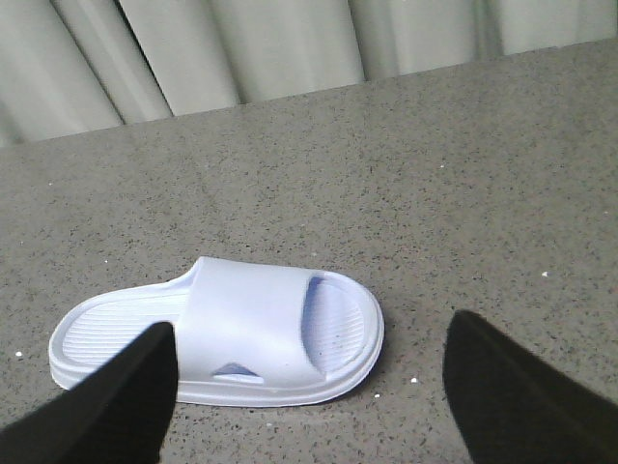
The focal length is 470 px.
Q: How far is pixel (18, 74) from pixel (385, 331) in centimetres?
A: 59.7 centimeters
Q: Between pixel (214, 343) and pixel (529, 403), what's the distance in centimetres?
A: 23.0 centimeters
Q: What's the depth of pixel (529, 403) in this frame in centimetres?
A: 7.7 centimeters
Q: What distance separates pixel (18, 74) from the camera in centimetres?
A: 62.8 centimeters
